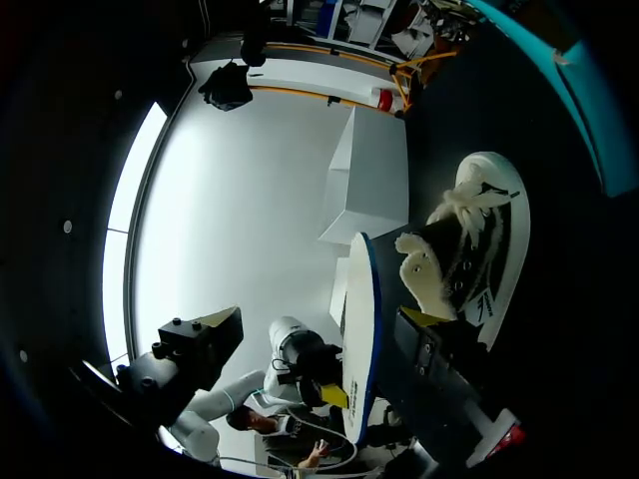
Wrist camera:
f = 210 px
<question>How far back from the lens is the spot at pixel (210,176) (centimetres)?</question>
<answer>158.9</answer>
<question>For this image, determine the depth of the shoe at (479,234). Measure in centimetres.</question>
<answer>14.8</answer>
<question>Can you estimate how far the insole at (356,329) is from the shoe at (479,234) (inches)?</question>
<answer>5.7</answer>
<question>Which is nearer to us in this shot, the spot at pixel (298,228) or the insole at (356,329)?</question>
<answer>insole at (356,329)</answer>
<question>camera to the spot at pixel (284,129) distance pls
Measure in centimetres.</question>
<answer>170.2</answer>
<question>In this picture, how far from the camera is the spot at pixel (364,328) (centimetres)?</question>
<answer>16.1</answer>
